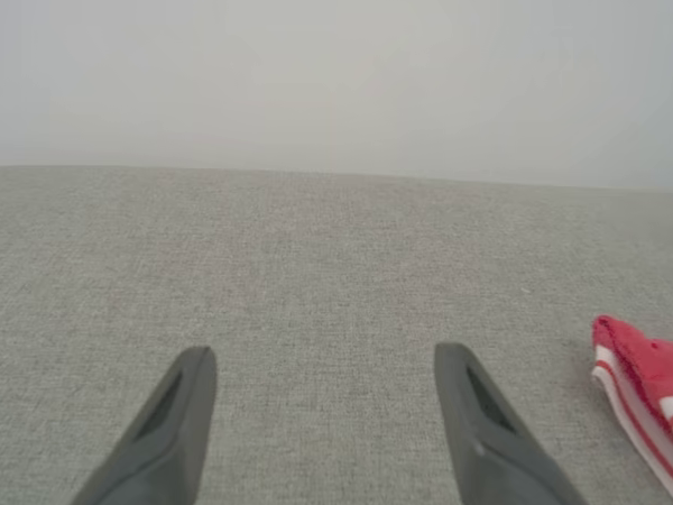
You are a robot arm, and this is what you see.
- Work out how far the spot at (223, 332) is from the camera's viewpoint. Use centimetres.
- Close to 25.5 centimetres.
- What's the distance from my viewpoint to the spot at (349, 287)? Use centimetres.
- 28.7 centimetres from the camera.
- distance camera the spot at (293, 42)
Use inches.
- 20.8 inches, roughly.
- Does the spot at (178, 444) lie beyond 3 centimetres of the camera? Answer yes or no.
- Yes.
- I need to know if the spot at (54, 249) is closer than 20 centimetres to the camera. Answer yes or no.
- No.
